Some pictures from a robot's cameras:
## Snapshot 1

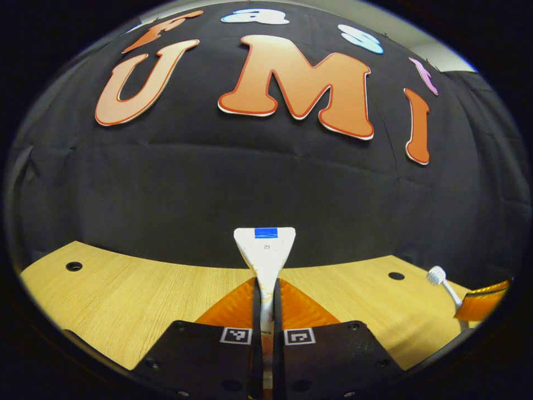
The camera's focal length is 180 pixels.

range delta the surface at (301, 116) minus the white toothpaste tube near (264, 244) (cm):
21
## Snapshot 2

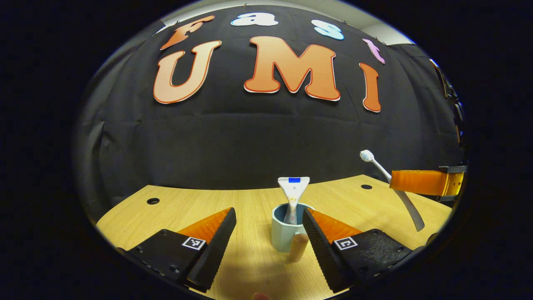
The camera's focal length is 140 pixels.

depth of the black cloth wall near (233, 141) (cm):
48
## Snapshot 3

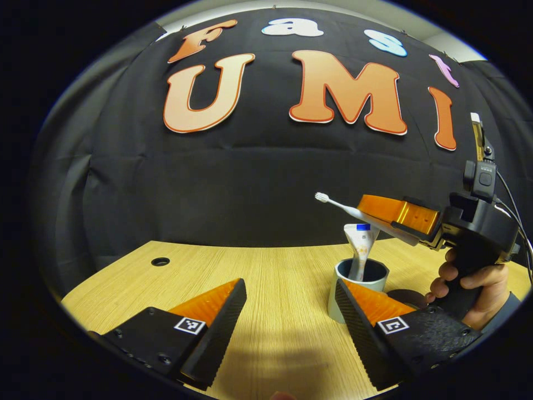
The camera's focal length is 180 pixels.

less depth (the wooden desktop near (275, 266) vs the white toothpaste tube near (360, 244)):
white toothpaste tube
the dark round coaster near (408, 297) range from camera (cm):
21
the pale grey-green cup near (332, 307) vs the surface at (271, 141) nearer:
pale grey-green cup near (332, 307)
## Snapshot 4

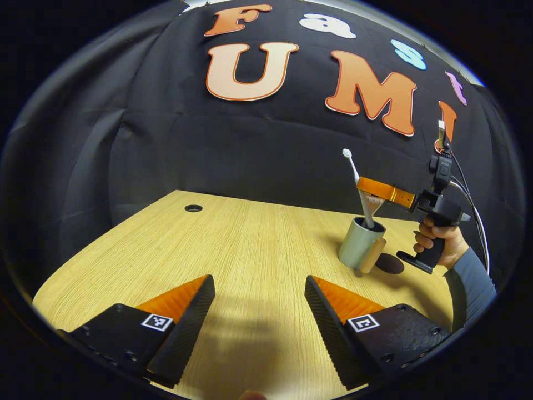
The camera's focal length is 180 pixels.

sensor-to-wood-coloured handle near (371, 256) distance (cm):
29
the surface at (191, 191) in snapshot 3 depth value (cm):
54
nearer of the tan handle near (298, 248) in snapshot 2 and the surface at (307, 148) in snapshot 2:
tan handle near (298, 248) in snapshot 2
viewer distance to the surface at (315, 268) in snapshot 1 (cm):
46
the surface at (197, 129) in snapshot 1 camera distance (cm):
34
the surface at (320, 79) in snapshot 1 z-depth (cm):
33
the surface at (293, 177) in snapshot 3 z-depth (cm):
50
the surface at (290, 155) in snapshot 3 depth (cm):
48
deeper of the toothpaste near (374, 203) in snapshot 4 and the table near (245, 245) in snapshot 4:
table
